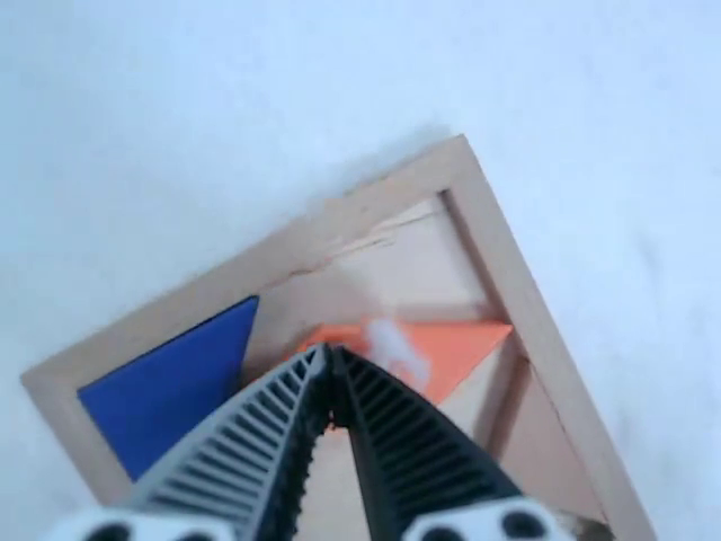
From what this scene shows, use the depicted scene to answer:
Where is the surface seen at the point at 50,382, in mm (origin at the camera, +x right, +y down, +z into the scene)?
(-78, 28, 127)

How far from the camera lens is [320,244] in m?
0.128

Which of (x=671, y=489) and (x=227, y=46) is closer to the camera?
(x=227, y=46)

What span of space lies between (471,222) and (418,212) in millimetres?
13

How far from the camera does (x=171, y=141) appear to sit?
0.406ft

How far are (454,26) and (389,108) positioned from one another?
2.5cm

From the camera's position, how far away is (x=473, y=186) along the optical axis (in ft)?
0.416

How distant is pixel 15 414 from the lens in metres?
0.128

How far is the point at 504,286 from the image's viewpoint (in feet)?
0.427

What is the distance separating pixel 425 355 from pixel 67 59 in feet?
0.368

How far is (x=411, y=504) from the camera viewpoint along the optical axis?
8.1 centimetres

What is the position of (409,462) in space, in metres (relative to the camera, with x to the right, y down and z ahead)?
(0.008, 0.033, 0.090)

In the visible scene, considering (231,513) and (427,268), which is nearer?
(231,513)

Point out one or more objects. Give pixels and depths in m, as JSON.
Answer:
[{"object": "blue triangle", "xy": [169, 378], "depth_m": 0.124}]

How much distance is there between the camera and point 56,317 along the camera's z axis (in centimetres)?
12.7

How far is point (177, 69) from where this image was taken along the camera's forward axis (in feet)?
0.400

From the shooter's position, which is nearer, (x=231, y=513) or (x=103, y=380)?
(x=231, y=513)
